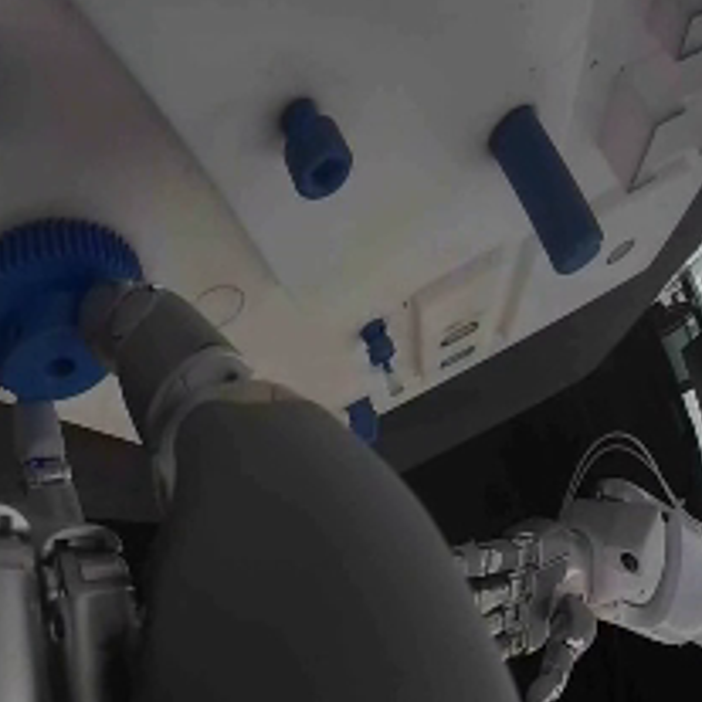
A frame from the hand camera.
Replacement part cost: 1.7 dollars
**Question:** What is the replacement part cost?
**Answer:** 1.7 dollars.

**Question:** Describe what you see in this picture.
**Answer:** A robotic hand holds a blue gear near a pale surface with several other blue parts on it, while another robotic hand is visible at the lower right.

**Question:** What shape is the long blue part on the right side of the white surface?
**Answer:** A cylinder.

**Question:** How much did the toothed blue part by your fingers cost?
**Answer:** I can't tell its cost from a photo.

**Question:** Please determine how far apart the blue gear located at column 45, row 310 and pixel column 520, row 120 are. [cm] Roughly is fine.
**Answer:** 14

